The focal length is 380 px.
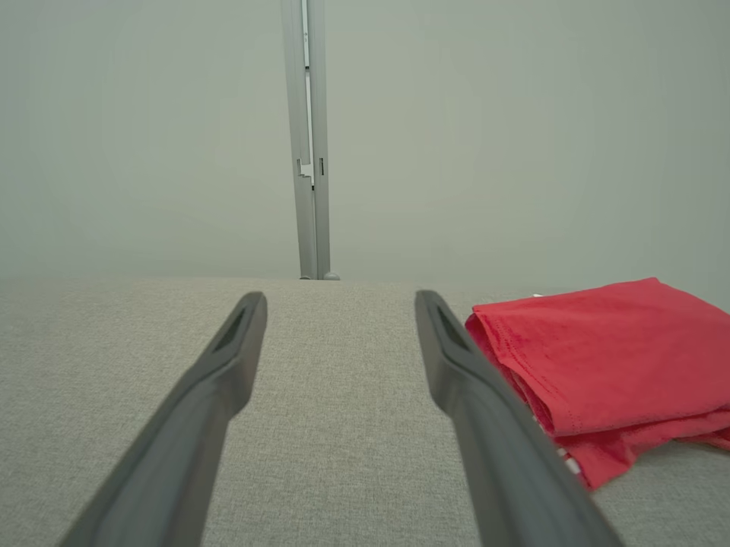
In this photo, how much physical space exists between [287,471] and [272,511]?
0.089 ft

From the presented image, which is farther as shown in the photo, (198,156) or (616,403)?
(198,156)

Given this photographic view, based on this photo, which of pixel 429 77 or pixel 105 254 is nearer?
pixel 429 77

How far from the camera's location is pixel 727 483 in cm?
26.0

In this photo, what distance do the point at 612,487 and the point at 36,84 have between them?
3.711 feet

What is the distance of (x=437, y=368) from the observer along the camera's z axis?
8.9 cm

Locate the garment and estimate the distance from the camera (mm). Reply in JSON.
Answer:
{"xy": [610, 365], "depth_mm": 289}

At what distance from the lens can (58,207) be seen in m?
0.83

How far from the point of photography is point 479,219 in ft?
2.67

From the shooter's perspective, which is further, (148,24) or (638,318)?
(148,24)

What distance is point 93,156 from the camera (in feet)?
2.56

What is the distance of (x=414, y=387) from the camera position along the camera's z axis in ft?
1.08

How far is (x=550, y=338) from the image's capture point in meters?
0.32

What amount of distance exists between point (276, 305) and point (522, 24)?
25.68 inches

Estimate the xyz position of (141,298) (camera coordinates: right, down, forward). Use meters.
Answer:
(-0.295, 0.033, 0.469)

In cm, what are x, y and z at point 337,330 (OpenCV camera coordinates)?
(-3.0, 6.1, 40.3)

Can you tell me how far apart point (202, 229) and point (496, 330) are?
2.352ft

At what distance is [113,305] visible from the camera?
0.45 m
